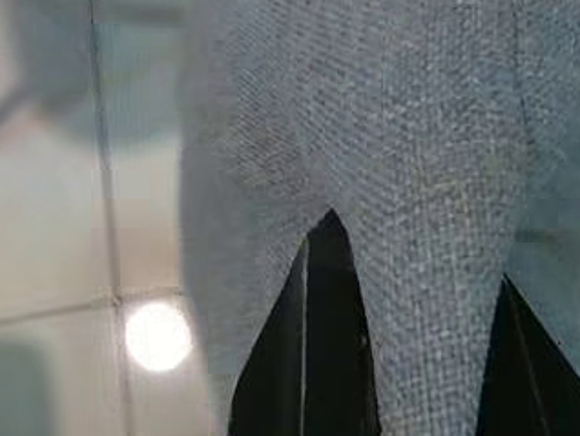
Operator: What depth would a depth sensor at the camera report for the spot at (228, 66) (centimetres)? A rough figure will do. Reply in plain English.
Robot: Looks like 14 centimetres.
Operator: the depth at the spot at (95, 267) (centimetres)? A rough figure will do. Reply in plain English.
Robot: 87 centimetres.
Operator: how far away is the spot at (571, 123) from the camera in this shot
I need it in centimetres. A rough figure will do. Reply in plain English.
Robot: It's 9 centimetres away.
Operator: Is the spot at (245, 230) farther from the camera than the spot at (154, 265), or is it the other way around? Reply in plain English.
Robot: The farther one is the spot at (154, 265).
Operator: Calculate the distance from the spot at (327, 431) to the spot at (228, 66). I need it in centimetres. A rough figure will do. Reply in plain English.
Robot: My estimate is 9 centimetres.
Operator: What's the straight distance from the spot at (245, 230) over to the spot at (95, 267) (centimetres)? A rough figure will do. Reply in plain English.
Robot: I get 76 centimetres.
